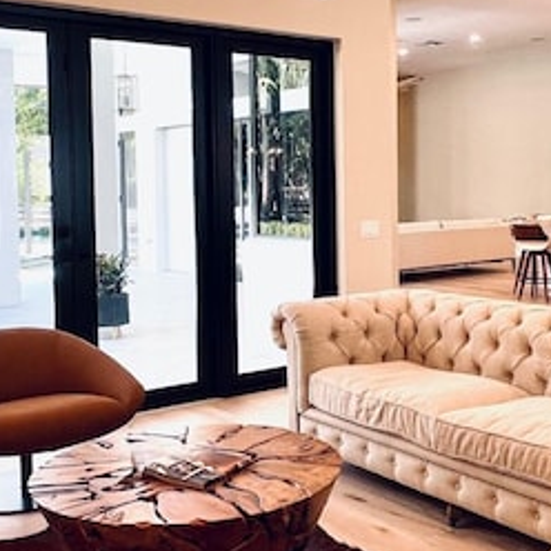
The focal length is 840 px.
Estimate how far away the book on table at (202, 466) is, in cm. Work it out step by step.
Endpoints: (141, 478), (253, 455)
Physical size: about 35.3 cm
Size in the image = sqrt((253 - 141)^2 + (478 - 455)^2) = 114 px
Distance from the camera = focal length * physical size / size in the image = 840 * 35.3 / 114 = 260.1 cm
